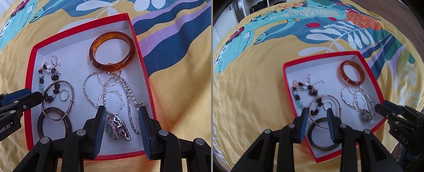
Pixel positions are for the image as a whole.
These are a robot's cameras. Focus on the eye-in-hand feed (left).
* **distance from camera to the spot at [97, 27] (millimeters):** 201
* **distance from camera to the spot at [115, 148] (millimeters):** 156
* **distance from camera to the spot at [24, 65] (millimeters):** 271
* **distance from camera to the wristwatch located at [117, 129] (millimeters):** 152
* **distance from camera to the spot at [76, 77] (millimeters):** 207
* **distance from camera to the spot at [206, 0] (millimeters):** 146
